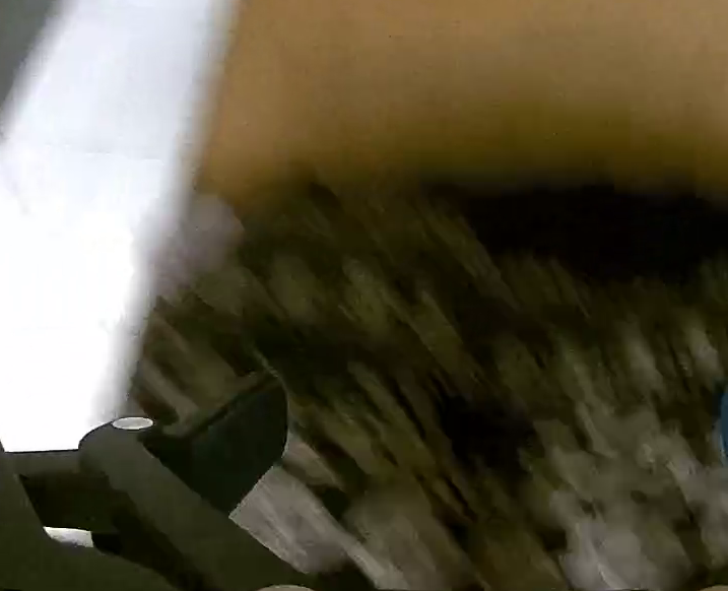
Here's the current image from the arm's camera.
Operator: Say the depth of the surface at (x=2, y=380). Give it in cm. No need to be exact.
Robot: 93cm
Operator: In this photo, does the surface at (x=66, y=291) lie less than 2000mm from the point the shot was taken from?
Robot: yes
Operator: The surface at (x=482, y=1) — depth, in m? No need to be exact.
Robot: 0.33m
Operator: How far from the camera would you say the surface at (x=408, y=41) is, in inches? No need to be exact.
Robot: 13in
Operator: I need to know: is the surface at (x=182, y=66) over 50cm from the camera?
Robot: yes
